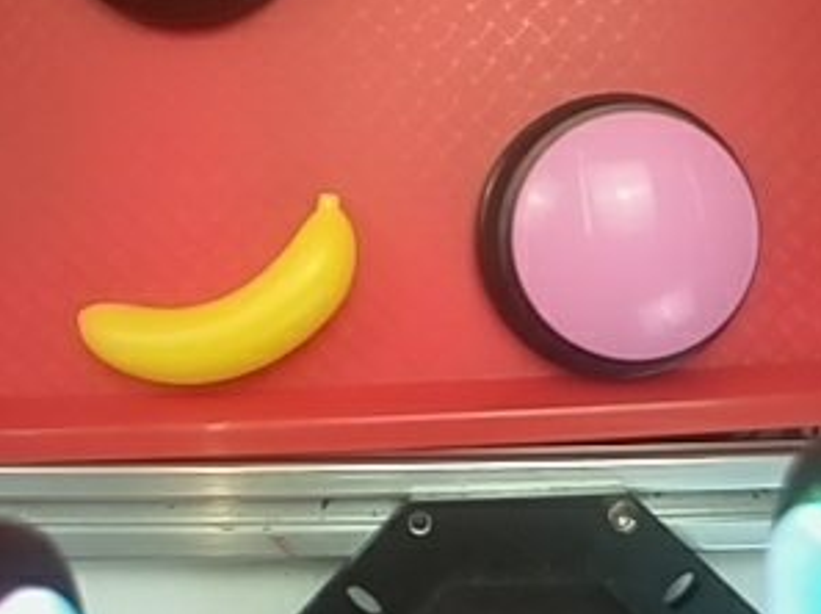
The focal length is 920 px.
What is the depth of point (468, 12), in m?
0.292
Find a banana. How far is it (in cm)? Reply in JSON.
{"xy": [230, 313], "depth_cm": 26.7}
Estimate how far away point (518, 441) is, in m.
0.280
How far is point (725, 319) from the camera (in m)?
0.264
